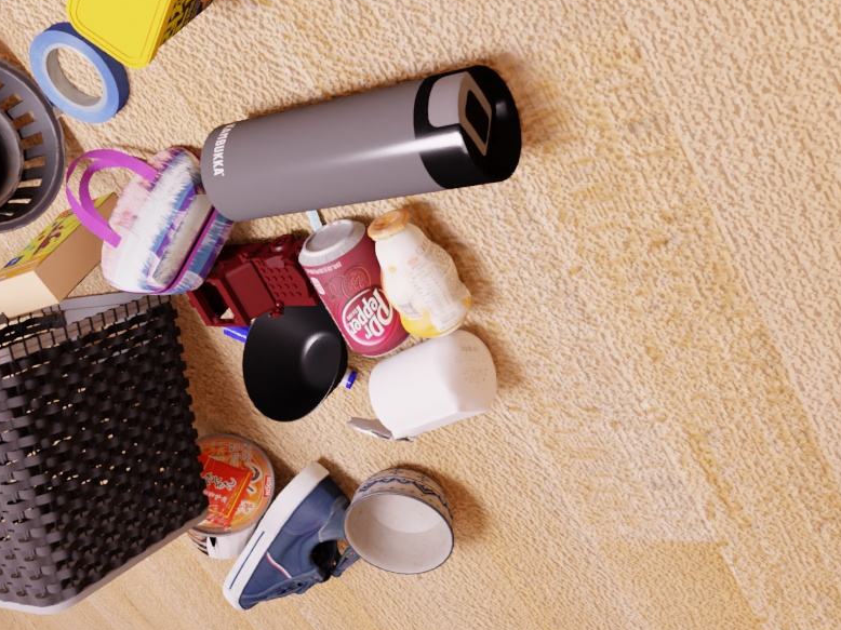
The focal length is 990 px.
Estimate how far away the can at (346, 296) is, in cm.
85.7
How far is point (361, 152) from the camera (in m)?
0.710
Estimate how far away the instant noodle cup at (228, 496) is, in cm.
115.8
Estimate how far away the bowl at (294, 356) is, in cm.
93.8
